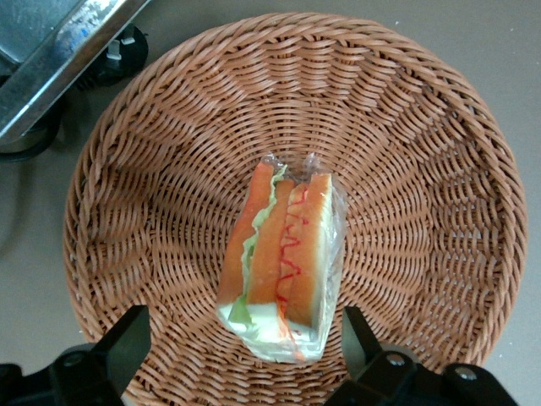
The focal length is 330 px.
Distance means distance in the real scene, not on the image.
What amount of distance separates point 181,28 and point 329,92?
0.379 feet

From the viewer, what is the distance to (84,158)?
0.631 ft

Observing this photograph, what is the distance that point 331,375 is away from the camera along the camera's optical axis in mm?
258

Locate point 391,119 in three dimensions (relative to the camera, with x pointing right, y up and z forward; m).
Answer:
(0.084, 0.062, 0.229)

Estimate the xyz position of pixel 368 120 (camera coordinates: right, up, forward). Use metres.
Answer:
(0.069, 0.063, 0.237)

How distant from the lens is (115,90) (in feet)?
0.778

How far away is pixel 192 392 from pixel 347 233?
16.1cm

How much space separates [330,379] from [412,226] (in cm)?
13.6

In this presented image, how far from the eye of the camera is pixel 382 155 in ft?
0.788

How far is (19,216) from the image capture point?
0.249 m

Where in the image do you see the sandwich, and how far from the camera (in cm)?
(279, 267), 14.5 cm

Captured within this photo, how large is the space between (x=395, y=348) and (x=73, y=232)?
0.695 ft

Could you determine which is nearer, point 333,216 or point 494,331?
point 333,216

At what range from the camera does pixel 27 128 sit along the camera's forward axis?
0.171 m

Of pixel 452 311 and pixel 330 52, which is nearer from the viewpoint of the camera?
pixel 330 52

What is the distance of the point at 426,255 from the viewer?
25.4cm

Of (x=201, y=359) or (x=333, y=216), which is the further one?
(x=201, y=359)

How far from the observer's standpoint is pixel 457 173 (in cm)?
22.1
